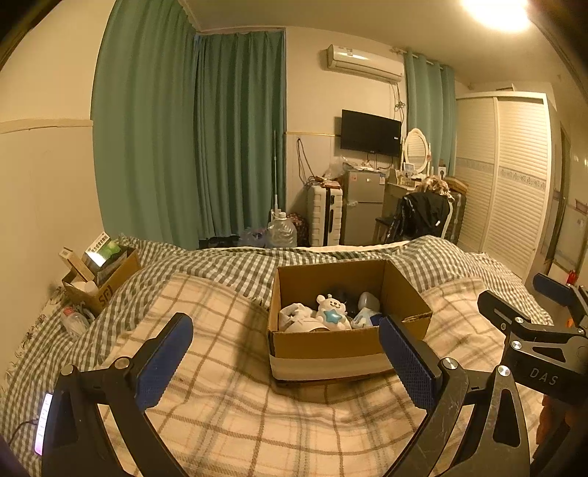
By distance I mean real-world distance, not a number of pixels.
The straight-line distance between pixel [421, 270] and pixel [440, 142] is 2.69 m.
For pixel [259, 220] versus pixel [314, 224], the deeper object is pixel [259, 220].
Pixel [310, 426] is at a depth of 0.20 m.
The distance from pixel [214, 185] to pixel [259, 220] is 0.63 m.
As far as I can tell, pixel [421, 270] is 0.45 m from the camera.
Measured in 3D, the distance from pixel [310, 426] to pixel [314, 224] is 1.93 m.
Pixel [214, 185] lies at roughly 2.25 m from the camera.
